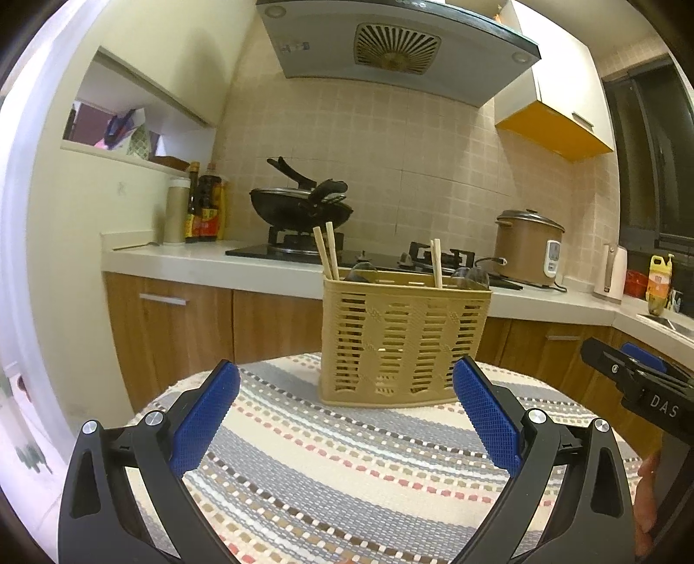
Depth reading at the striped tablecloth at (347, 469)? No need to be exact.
Close to 8 inches.
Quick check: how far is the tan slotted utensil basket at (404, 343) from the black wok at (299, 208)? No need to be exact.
It comes to 19 inches.
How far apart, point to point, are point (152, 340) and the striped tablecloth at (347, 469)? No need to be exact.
Roughly 22 inches in a straight line.
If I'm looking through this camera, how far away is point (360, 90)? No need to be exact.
Approximately 36 inches.
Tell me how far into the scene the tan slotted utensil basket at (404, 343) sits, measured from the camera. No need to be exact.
I'd estimate 10 inches.
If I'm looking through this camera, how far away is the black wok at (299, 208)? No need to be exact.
About 25 inches from the camera.
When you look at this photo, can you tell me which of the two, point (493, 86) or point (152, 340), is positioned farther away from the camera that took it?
Point (493, 86) is more distant.
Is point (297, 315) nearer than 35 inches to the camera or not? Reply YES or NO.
YES
